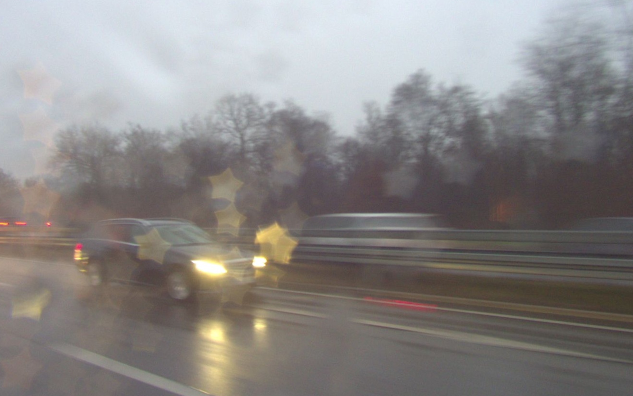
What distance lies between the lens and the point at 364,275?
10.6 metres

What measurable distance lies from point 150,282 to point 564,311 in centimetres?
729

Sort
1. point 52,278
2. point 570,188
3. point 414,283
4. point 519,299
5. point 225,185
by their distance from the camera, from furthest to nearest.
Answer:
point 225,185 → point 570,188 → point 52,278 → point 414,283 → point 519,299

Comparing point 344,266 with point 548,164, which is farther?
point 548,164

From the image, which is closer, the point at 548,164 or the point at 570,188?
the point at 570,188

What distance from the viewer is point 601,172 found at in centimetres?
3204

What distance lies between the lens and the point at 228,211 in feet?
164

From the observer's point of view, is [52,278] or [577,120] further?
[577,120]

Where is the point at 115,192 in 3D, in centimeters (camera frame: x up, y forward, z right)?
(71, 6448, -2821)

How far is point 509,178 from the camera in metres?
33.0

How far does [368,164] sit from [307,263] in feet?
86.2

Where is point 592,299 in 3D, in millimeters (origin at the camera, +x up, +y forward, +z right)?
(-1567, 8144, 4332)

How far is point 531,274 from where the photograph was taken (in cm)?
903

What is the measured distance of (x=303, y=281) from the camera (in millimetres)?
10466

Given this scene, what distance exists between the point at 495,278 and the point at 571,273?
1.78 m

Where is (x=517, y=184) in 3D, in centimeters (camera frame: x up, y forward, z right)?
(80, 3245, 1262)

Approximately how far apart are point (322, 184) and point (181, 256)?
35.5m

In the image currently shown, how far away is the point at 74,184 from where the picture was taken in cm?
6647

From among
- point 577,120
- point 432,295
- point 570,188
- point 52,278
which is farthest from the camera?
point 577,120

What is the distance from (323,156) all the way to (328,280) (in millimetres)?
39560

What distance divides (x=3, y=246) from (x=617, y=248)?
26793 mm

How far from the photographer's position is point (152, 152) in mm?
56687

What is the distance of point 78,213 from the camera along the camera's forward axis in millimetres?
68817
